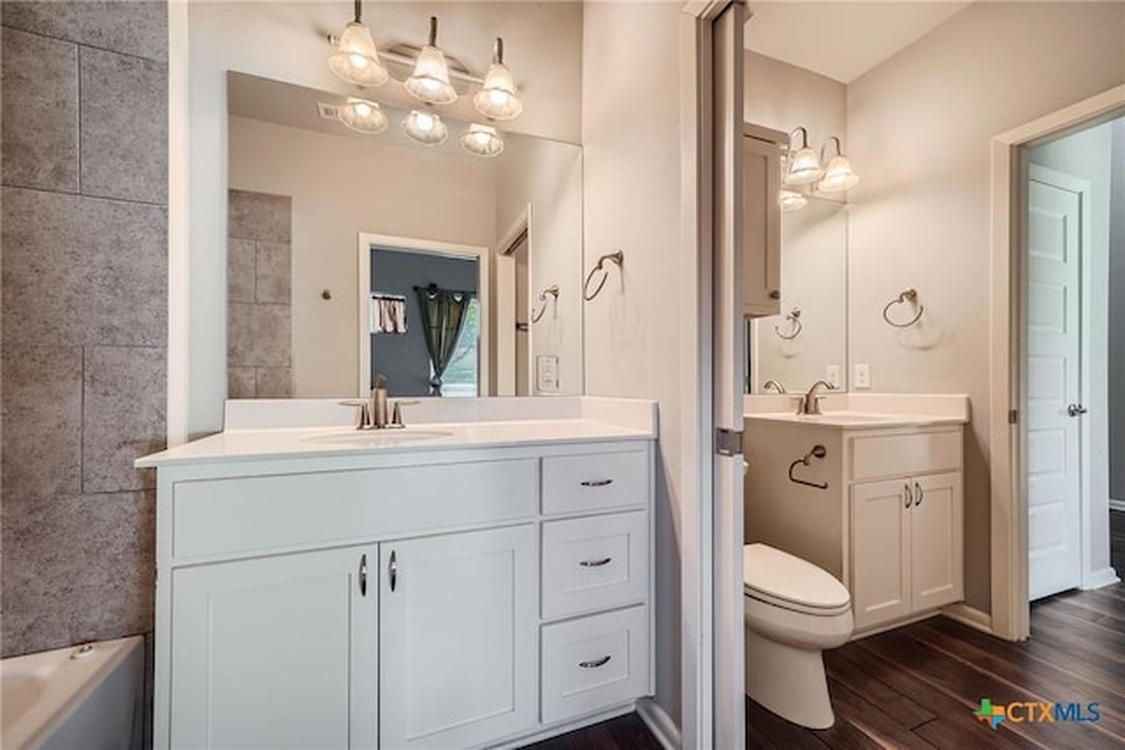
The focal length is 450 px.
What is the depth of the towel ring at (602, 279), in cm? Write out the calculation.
Edges: (581, 290), (624, 256)
Physical size ≈ 19.5 cm
Apparent size = √((624 - 581)² + (290 - 256)²) = 55 px
Depth = focal length × physical size / apparent size = 450 × 19.5 / 55 = 159.5 cm
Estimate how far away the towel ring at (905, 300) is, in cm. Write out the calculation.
Edges: (883, 320), (922, 301)
Physical size ≈ 21.0 cm
Apparent size = √((922 - 883)² + (320 - 301)²) = 43 px
Depth = focal length × physical size / apparent size = 450 × 21.0 / 43 = 219.8 cm
